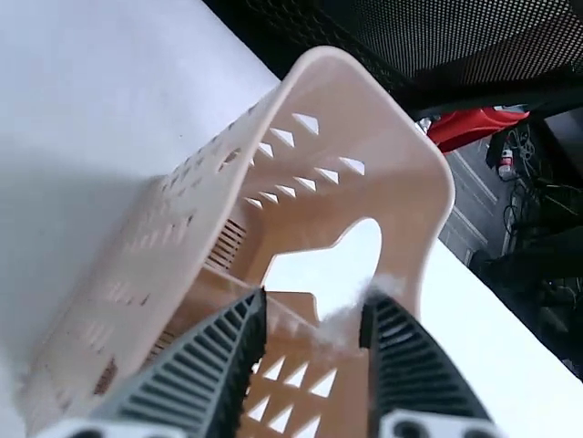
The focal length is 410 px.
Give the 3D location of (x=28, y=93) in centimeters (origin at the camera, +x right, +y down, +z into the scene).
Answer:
(-11.8, -5.7, 18.5)

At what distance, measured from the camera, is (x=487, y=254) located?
4.976 feet

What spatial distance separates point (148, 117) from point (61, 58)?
4.5cm

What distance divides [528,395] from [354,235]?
0.778ft

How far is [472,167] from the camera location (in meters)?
1.504

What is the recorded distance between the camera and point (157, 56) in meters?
0.216

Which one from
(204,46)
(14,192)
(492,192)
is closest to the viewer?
(14,192)

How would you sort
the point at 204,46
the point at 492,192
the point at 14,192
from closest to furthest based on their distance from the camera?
1. the point at 14,192
2. the point at 204,46
3. the point at 492,192

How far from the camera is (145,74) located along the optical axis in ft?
0.697

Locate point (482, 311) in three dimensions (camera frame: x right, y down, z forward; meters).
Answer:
(0.156, 0.075, 0.338)

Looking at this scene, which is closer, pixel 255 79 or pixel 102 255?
pixel 102 255

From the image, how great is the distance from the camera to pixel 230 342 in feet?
0.330

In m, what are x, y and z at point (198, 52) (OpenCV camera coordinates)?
(-0.052, -0.092, 0.228)

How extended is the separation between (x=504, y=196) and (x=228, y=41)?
5.274ft

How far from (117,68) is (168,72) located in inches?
0.97

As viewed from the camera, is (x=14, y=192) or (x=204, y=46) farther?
(x=204, y=46)

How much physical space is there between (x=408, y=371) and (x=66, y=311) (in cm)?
16.1

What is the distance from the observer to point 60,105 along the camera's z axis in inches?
7.54

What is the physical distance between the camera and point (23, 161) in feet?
0.597

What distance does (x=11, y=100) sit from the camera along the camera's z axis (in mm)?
181

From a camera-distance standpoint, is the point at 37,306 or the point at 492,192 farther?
the point at 492,192

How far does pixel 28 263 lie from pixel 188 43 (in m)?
0.137

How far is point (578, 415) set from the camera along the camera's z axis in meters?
0.407
